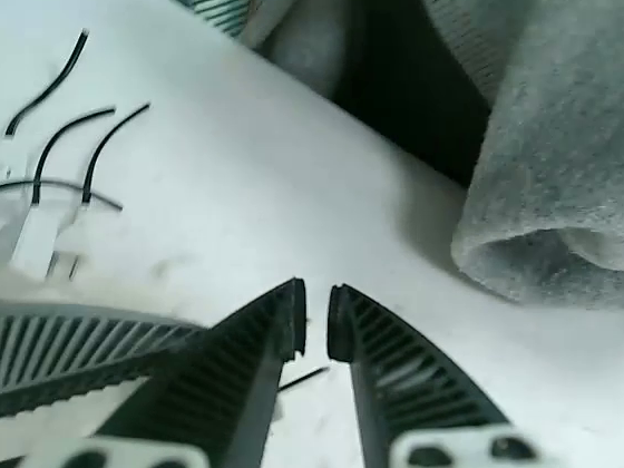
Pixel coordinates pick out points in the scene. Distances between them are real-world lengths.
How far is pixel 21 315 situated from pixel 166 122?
31.1 centimetres

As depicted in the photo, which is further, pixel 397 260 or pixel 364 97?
pixel 364 97

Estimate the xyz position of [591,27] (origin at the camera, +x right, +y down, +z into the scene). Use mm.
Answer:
(145, -107, 258)

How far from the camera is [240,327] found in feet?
0.368

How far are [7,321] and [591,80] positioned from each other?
27.8 cm

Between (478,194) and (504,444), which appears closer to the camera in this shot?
(504,444)

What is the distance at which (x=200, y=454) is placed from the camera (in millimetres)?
74

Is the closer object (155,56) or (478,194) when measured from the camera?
(478,194)

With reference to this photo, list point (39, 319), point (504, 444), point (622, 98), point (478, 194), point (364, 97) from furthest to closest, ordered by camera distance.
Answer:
point (364, 97)
point (478, 194)
point (622, 98)
point (39, 319)
point (504, 444)

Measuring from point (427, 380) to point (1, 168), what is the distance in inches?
13.91

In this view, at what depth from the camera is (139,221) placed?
1.141 feet

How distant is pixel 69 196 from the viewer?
1.144 feet

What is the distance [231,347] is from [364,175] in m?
0.332

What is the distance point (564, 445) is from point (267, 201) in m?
0.253

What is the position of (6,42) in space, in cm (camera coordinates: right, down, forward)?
(-26.6, -16.6, 44.0)

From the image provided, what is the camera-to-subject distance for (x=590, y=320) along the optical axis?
0.371m

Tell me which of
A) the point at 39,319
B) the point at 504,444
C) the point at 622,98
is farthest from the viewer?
the point at 622,98

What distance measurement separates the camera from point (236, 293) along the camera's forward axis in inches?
12.89

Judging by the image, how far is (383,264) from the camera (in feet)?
1.201

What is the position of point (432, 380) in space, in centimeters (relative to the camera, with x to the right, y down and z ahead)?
(2.4, 2.8, 9.9)

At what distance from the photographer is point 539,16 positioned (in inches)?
10.70

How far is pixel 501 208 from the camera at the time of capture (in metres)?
0.294

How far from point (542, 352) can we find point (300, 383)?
0.171 metres
